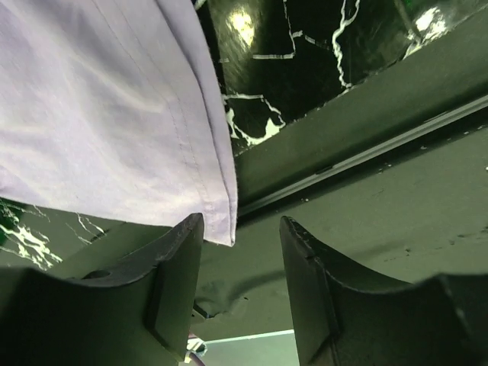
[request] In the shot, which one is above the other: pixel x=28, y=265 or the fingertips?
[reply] the fingertips
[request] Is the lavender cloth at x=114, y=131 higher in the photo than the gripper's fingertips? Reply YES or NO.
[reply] YES
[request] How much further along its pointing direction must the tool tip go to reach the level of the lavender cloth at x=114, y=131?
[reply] approximately 5.1 cm
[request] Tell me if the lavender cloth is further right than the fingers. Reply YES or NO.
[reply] NO
